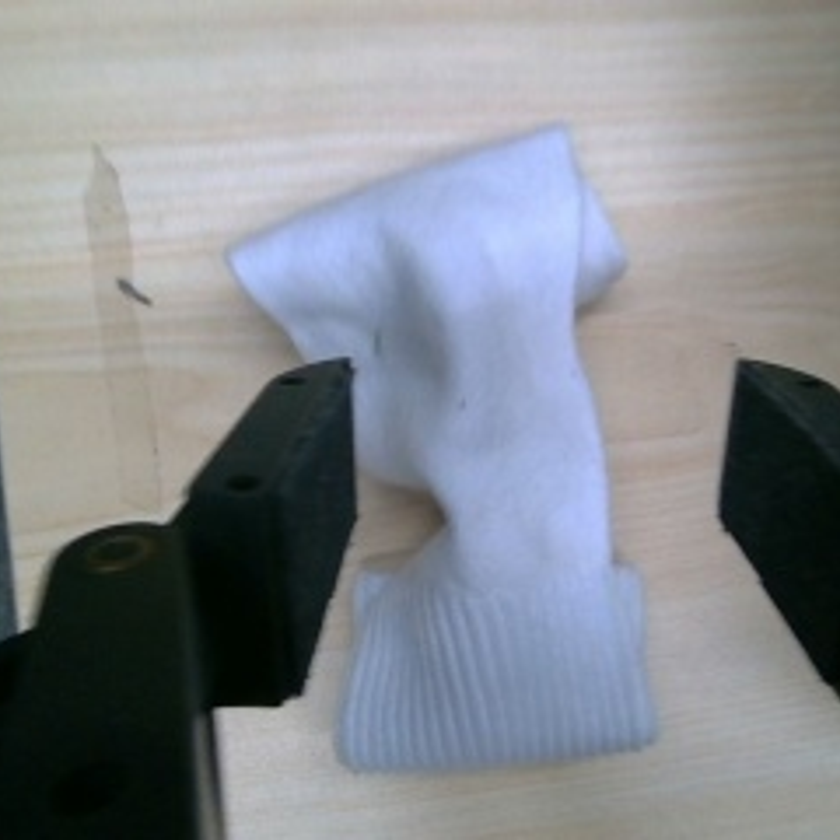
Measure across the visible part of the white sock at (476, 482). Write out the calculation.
Physical size ≈ 13.5 cm
Endpoints: (407, 172), (539, 760)
Size in the image = √((539 − 407)² + (760 − 172)²) = 603 px
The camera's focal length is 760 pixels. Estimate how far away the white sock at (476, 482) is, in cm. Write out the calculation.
Distance from the camera = focal length × physical size ÷ size in the image = 760 × 13.5 ÷ 603 = 17.0 cm
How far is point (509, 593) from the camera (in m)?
0.168
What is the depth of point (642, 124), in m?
0.204
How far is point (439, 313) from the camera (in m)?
0.165
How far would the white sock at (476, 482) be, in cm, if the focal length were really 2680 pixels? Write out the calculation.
Distance from the camera = focal length × physical size ÷ size in the image = 2680 × 13.5 ÷ 603 = 60.0 cm
